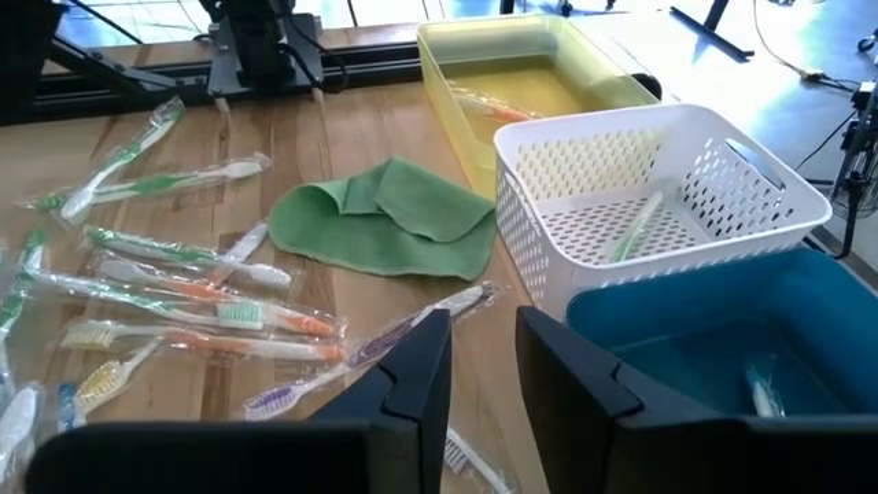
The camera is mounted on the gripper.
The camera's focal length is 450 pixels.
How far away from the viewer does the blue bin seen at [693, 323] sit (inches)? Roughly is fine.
12 inches
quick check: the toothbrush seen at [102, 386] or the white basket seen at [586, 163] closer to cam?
the toothbrush
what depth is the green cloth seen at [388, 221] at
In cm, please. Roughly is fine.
37 centimeters
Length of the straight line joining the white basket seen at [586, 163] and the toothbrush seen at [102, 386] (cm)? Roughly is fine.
38 centimeters
